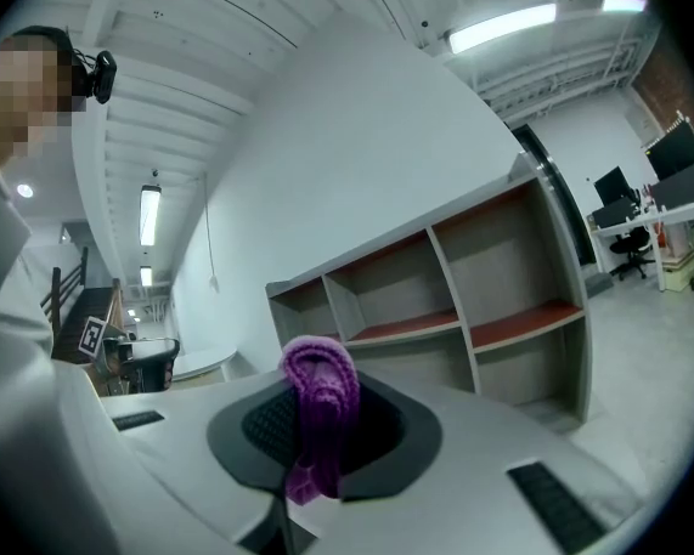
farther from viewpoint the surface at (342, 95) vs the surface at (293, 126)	surface at (293, 126)
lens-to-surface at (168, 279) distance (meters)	3.099
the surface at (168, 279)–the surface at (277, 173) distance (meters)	4.376
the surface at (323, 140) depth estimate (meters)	0.637
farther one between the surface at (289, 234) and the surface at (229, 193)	surface at (229, 193)
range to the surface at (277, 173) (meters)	0.808
